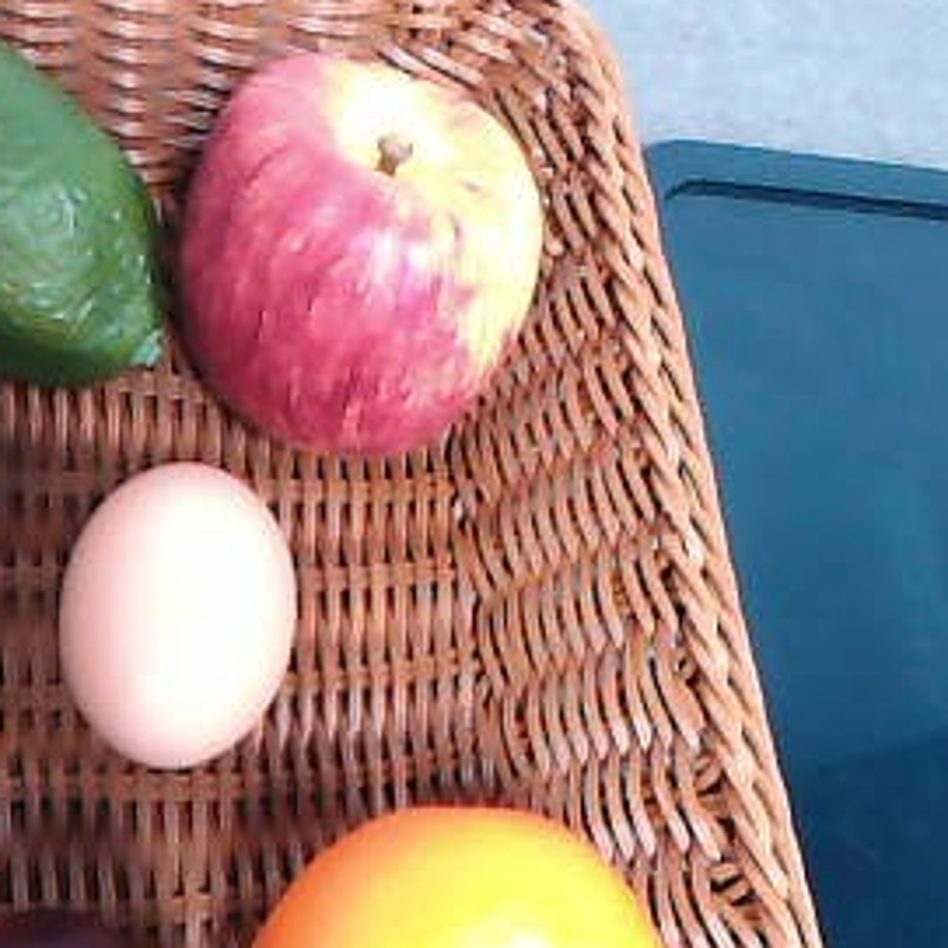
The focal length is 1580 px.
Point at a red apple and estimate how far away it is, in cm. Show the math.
Pixel: (365, 211)
Endpoints: (283, 434), (425, 80)
Size in the image = sqrt((425 - 283)^2 + (434 - 80)^2) = 381 px
Physical size ≈ 7.5 cm
Distance from the camera = focal length * physical size / size in the image = 1580 * 7.5 / 381 = 31.1 cm
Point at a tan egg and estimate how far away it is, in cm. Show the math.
Pixel: (180, 603)
Endpoints: (178, 467), (178, 767)
Size in the image = 767 - 467 = 300 px
Physical size ≈ 5.7 cm
Distance from the camera = focal length * physical size / size in the image = 1580 * 5.7 / 300 = 30.0 cm
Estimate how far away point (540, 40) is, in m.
0.350
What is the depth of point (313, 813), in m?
0.325
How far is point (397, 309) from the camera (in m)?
0.296
